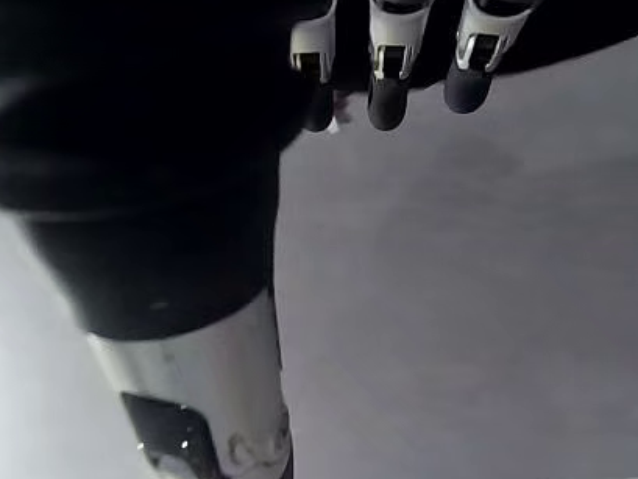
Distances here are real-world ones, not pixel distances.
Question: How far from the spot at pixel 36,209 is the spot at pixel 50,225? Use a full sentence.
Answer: The vector from the spot at pixel 50,225 to the spot at pixel 36,209 has a length of 0.4 centimeters.

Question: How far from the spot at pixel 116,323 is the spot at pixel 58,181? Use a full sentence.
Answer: The vector from the spot at pixel 58,181 to the spot at pixel 116,323 has a length of 2.5 centimeters.

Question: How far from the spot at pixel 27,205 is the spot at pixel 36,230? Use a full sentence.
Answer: The vector from the spot at pixel 36,230 to the spot at pixel 27,205 has a length of 0.7 centimeters.

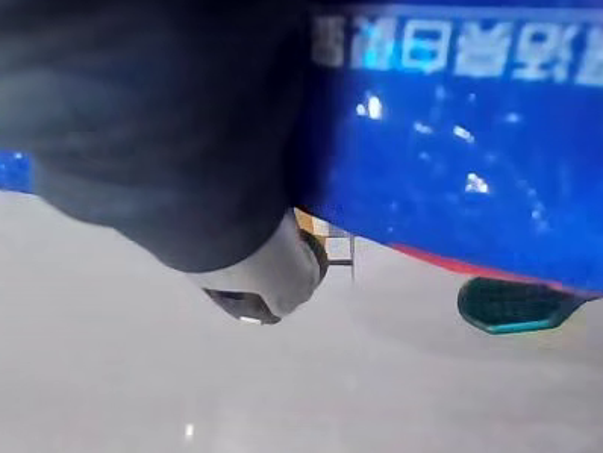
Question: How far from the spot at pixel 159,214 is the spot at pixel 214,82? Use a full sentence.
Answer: The vector from the spot at pixel 214,82 to the spot at pixel 159,214 has a length of 2.5 centimeters.

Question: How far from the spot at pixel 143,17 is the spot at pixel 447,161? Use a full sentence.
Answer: The vector from the spot at pixel 447,161 to the spot at pixel 143,17 has a length of 4.7 centimeters.

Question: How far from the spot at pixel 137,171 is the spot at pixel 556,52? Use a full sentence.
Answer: The vector from the spot at pixel 556,52 to the spot at pixel 137,171 has a length of 5.7 centimeters.

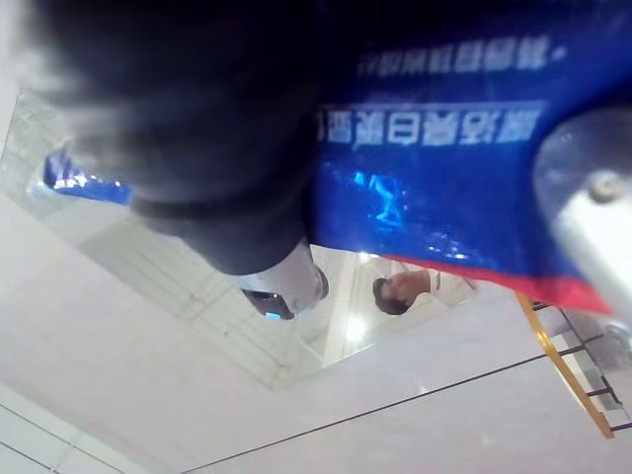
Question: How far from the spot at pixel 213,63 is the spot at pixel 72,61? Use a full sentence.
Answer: The vector from the spot at pixel 72,61 to the spot at pixel 213,63 has a length of 2.6 centimeters.

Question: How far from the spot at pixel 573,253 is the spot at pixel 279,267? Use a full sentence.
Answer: The vector from the spot at pixel 279,267 to the spot at pixel 573,253 has a length of 8.5 centimeters.

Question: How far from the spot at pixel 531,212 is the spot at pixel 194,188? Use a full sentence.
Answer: The vector from the spot at pixel 194,188 to the spot at pixel 531,212 has a length of 11.8 centimeters.

